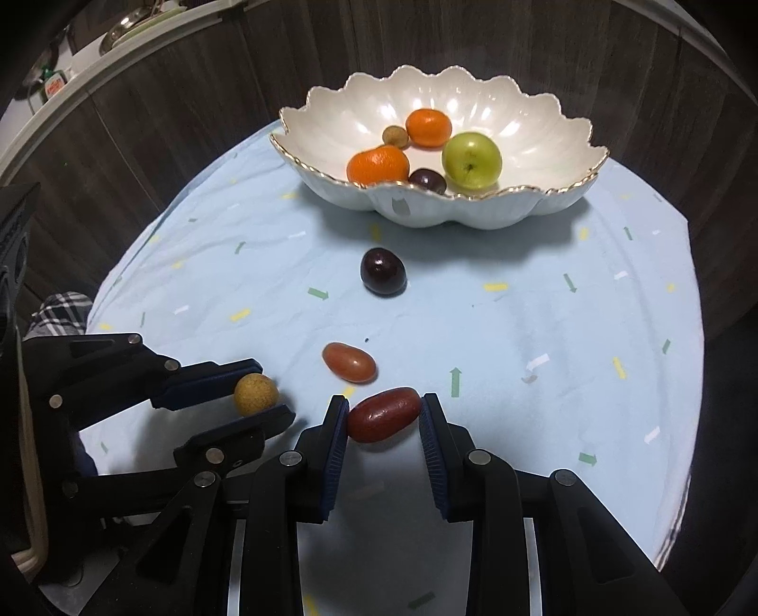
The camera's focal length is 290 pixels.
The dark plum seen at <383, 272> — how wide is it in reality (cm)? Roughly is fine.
Around 3 cm
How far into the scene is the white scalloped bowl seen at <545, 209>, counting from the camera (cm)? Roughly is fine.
Around 16 cm
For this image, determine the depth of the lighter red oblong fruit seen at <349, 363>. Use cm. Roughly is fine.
Around 15 cm
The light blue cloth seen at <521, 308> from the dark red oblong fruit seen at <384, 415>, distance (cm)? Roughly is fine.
Around 11 cm
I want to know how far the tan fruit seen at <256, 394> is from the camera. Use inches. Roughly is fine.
Around 5 in
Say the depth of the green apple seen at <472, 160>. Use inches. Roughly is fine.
Around 7 in
